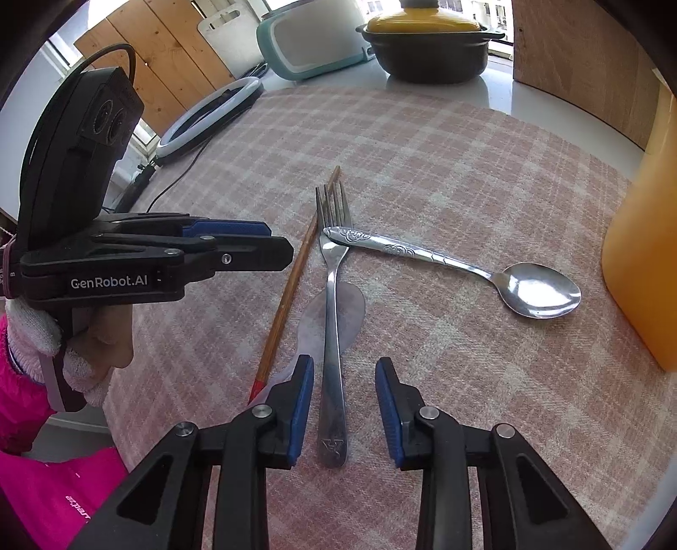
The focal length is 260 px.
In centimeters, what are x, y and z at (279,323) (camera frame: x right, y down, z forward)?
(-3.8, 1.8, 16.0)

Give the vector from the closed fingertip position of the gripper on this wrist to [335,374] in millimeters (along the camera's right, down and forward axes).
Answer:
(-4, 7, 7)

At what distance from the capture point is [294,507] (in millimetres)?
115

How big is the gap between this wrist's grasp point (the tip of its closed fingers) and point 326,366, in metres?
0.014

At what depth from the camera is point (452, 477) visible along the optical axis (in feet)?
0.161

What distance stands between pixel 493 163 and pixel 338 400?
19.9cm

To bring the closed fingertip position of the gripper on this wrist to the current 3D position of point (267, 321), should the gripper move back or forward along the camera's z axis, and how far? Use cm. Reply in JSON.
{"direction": "forward", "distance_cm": 3.8}

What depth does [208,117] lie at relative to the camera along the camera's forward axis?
0.308 meters

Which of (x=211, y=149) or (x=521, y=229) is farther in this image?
(x=211, y=149)

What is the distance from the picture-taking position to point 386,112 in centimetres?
21.6

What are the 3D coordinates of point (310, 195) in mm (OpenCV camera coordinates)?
(-24, -79, 198)

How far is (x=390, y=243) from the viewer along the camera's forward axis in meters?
0.154

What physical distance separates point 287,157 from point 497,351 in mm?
244

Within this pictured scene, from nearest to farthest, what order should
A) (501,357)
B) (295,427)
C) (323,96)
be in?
(295,427) → (501,357) → (323,96)

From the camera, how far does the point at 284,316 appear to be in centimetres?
16.2

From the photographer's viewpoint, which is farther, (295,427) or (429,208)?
(429,208)

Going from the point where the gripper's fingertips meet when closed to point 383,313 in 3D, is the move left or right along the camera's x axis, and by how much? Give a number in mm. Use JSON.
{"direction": "right", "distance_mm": 23}

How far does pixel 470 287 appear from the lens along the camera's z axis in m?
0.133

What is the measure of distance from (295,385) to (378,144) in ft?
0.664

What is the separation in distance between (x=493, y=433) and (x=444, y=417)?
1.8 cm

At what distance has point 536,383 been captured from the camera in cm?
10.2

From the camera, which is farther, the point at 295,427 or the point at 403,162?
the point at 403,162

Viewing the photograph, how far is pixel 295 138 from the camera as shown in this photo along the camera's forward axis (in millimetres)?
242

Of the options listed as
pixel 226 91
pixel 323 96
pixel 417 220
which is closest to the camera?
pixel 417 220

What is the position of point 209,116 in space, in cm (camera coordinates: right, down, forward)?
(-21.3, -28.8, 30.8)

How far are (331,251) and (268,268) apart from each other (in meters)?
0.049

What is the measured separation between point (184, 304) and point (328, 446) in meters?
0.171
